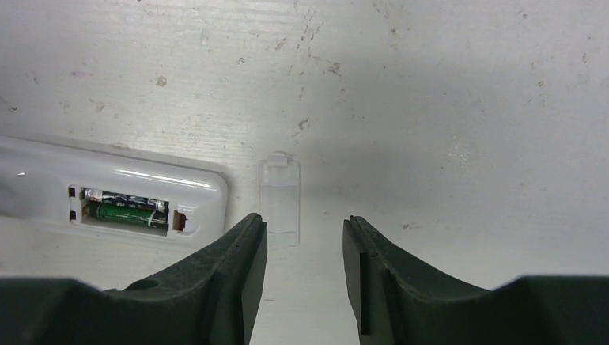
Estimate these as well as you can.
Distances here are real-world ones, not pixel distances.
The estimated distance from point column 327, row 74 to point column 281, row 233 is 10 cm.
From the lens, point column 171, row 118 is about 19 cm away.
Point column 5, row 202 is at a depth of 18 cm.
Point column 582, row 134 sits 19 cm from the camera.
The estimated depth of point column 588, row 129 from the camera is 19 cm.
